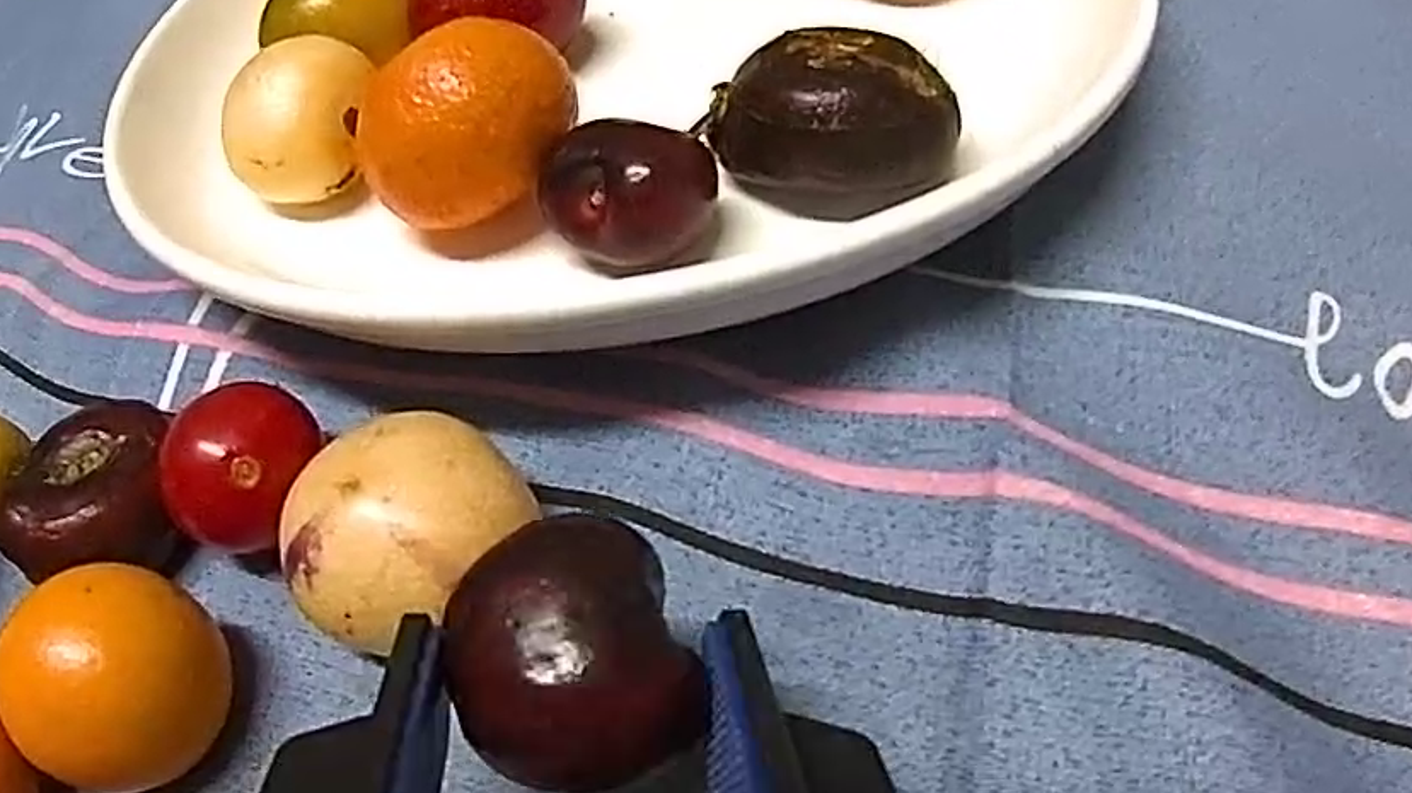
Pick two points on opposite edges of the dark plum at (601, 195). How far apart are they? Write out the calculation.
Real span ≈ 3.2 cm
Edges: (538, 195), (717, 195)
Span in the image = 717 - 538 = 179 px
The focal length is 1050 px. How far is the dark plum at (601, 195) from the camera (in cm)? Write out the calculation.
Distance from the camera = focal length * real span / span in the image = 1050 * 3.2 / 179 = 18.8 cm
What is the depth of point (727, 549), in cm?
16.1
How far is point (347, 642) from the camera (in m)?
0.153
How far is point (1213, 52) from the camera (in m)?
0.209
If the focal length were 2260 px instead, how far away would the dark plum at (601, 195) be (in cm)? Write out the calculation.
Distance from the camera = focal length * real span / span in the image = 2260 * 3.2 / 179 = 40.4 cm
